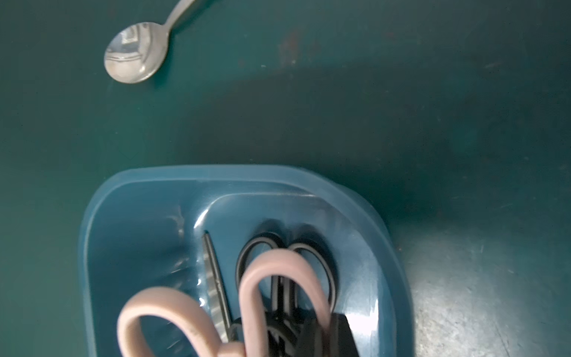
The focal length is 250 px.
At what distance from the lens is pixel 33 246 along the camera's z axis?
0.290m

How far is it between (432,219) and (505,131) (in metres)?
0.051

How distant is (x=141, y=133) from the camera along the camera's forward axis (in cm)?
21.4

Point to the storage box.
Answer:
(200, 174)

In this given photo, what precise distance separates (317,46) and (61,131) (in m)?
0.253

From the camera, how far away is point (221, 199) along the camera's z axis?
0.560ft

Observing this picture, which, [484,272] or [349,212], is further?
[484,272]

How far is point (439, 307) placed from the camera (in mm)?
123

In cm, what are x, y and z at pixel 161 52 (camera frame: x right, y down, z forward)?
(-8.6, -8.2, 19.3)

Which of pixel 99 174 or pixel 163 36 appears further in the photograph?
pixel 99 174

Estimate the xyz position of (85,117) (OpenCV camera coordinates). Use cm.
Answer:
(-17.3, -4.8, 24.3)

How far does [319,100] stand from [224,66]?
0.072 m

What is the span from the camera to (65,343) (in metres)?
0.276

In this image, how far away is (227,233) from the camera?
0.558 feet

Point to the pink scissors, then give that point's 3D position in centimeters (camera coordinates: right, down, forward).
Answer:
[250,302], at (-1.3, 4.4, 9.4)

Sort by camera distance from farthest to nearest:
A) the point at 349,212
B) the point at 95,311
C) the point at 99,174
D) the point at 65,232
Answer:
the point at 65,232
the point at 99,174
the point at 95,311
the point at 349,212

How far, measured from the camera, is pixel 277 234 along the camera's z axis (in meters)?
0.155

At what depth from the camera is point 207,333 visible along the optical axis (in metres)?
0.099

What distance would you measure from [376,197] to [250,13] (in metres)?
0.134
